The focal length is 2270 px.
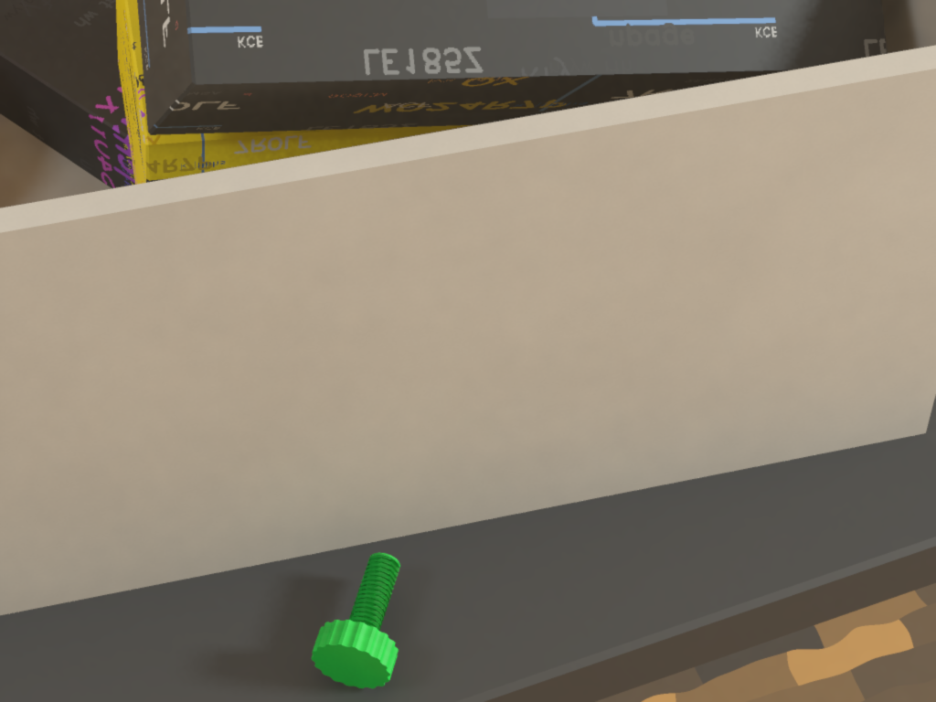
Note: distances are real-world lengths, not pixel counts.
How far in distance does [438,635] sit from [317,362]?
0.344 ft

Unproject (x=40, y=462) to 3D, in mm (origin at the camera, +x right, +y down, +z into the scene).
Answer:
(-119, 31, 632)

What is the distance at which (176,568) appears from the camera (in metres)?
0.69

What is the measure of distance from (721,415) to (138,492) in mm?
177

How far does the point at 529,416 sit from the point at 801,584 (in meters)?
0.10

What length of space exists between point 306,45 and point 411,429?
0.428 feet

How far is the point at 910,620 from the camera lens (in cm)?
163.1

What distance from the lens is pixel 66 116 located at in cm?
77.4

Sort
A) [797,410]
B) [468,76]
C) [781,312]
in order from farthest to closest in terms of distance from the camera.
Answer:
1. [797,410]
2. [781,312]
3. [468,76]

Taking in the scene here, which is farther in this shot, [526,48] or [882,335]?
[882,335]

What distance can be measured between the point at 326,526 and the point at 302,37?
0.565 feet

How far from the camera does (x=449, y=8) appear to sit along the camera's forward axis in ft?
1.95

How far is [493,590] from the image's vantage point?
2.263ft

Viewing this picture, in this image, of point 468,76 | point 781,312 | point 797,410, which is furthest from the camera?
point 797,410

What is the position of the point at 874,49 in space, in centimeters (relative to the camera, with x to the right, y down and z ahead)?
(11.3, -8.4, 63.1)

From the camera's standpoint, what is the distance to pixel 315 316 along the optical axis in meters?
0.61

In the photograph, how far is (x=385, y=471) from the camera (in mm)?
673

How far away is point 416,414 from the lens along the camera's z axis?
0.65m

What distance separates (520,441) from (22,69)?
0.23 metres

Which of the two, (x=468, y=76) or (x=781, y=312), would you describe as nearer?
(x=468, y=76)

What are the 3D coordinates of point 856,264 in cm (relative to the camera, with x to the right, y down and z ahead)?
(11.0, -2.5, 64.5)

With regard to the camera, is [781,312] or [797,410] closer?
[781,312]

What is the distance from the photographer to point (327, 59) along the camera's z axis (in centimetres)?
58.1
